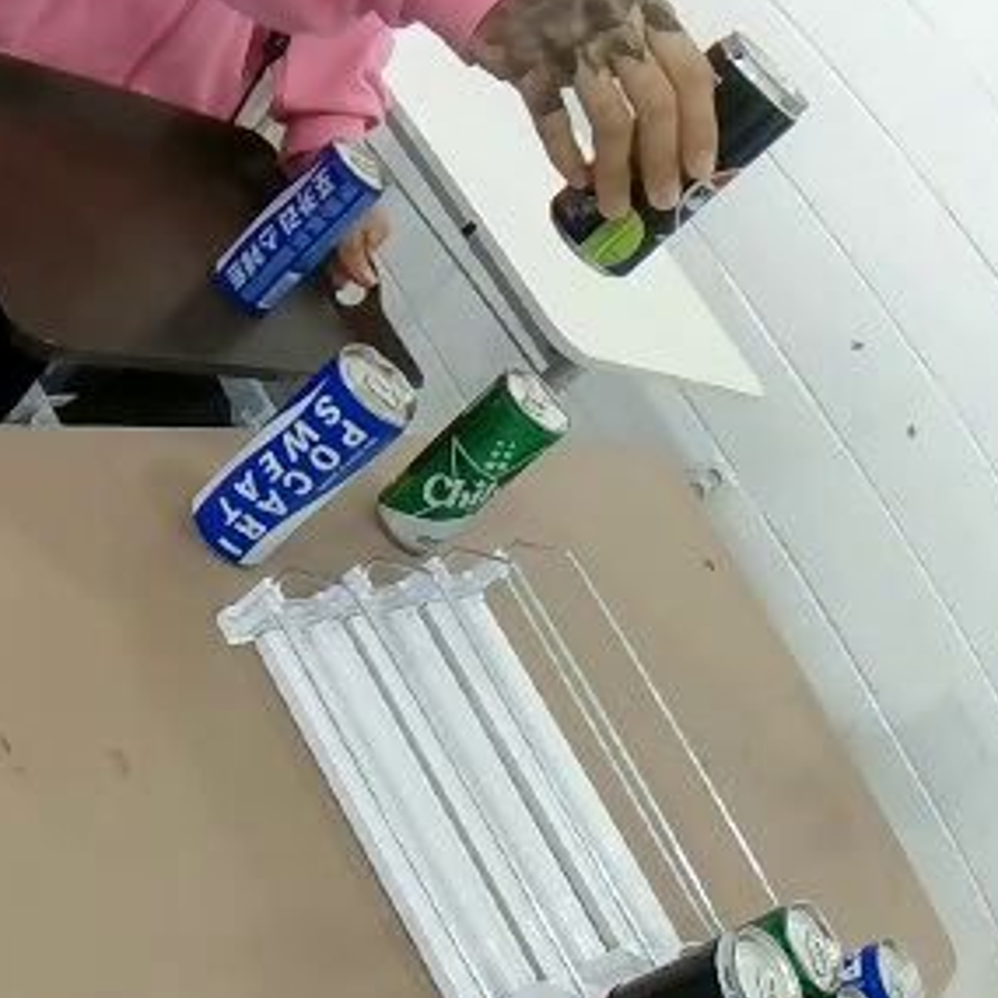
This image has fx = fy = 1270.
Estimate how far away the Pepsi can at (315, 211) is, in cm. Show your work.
Real span: about 13.1 cm
Edges: (236, 297), (369, 153)
Apparent span = sqrt((369 - 236)^2 + (297 - 153)^2) = 196 px
Depth = focal length * real span / apparent span = 1270 * 13.1 / 196 = 84.9 cm
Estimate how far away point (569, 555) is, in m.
0.939
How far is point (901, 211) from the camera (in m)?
1.836
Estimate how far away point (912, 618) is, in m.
1.953
